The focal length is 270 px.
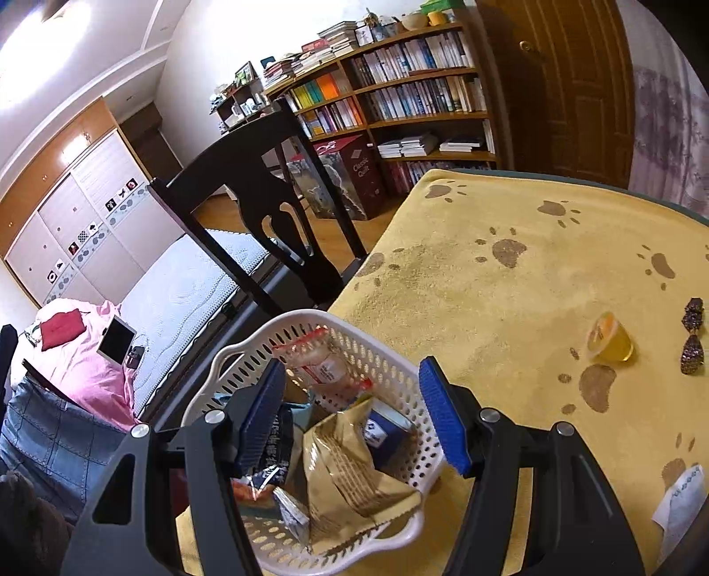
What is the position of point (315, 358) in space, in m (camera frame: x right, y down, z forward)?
(-0.027, 0.048, 0.192)

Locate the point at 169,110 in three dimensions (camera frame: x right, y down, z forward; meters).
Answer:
(-3.222, -3.182, 3.157)

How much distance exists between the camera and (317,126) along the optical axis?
185.5cm

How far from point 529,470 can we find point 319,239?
1.890m

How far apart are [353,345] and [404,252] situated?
0.500ft

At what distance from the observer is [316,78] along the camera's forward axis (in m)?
1.493

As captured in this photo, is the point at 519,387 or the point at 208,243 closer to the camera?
the point at 519,387

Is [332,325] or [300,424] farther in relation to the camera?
[332,325]

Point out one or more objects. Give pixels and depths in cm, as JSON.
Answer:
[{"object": "white basket", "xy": [337, 448], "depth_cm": 13.8}, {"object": "dark bag", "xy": [275, 448], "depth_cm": 15.3}, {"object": "tan bag", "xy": [350, 470], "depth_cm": 12.4}, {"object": "small blue box", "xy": [383, 432], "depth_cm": 18.0}, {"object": "dark wooden chair", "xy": [266, 222], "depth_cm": 64.9}, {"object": "bed", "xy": [186, 293], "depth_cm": 130.9}]

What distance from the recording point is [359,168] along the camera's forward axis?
166.6cm

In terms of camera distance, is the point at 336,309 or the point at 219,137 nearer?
the point at 336,309

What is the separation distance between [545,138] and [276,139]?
149.3 centimetres

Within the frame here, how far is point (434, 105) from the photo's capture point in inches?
49.09

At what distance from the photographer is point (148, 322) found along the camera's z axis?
1.307 metres

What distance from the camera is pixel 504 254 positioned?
0.863 ft

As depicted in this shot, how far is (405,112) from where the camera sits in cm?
138.4

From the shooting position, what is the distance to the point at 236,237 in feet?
5.085

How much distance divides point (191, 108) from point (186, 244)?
2688 millimetres
